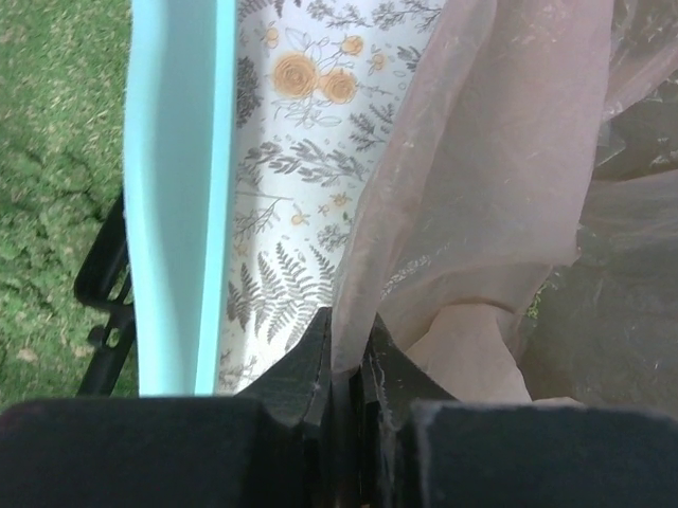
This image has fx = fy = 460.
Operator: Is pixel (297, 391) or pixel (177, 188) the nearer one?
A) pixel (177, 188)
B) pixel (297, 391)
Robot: B)
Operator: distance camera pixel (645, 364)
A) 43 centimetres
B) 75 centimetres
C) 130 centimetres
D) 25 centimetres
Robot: D)
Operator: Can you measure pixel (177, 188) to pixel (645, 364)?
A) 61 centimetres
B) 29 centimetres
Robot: B)
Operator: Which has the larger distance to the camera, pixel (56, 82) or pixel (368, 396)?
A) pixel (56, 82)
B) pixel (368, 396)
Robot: A)
